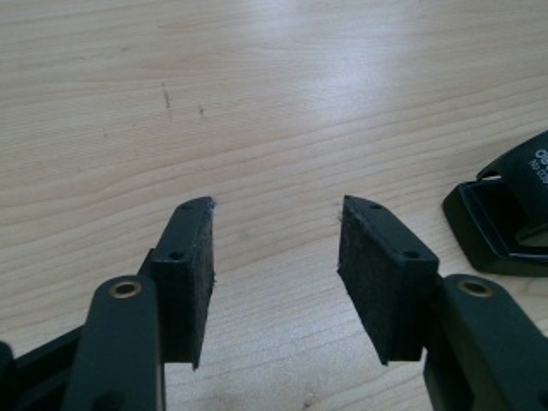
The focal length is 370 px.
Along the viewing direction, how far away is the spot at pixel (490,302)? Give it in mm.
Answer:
approximately 68 millimeters
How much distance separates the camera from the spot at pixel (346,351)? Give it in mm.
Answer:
approximately 160 millimeters
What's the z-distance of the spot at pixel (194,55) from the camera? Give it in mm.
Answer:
approximately 285 millimeters
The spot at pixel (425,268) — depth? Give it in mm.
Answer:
approximately 75 millimeters
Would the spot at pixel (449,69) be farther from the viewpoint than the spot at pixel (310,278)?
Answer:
yes
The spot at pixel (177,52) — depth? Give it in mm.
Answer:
approximately 287 millimeters
